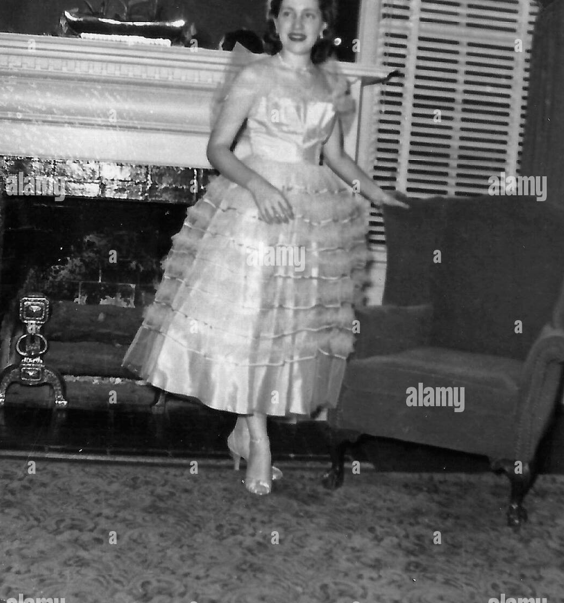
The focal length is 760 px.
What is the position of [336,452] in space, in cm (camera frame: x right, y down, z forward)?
(21, 57, 287)

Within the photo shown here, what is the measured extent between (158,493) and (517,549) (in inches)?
47.7

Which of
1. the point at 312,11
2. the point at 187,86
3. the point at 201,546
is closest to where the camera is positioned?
the point at 201,546

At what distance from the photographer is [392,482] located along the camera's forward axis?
2970mm

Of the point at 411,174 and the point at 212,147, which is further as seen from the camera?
the point at 411,174

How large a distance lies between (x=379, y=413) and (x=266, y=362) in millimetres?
483

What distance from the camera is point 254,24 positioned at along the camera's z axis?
174 inches

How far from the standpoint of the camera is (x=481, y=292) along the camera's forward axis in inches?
123

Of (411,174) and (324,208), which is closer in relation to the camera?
(324,208)

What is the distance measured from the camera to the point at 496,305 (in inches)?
121

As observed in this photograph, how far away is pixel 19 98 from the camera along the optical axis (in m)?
3.87

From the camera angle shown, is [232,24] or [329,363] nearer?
[329,363]

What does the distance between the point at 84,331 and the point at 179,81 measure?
4.81ft

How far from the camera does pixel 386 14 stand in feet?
14.0

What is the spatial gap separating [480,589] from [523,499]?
0.73 meters

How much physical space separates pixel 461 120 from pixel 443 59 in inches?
14.2

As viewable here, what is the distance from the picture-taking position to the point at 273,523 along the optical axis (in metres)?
2.46

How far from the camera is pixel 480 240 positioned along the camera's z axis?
10.3 ft

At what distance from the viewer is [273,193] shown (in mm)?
2513

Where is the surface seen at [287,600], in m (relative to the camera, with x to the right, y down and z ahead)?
(0.02, 0.77, 1.97)

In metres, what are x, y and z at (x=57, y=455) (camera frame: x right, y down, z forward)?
(-0.90, 0.62, 3.06)

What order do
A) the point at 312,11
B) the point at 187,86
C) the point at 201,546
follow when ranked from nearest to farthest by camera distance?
the point at 201,546 < the point at 312,11 < the point at 187,86

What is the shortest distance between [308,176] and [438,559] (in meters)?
1.35
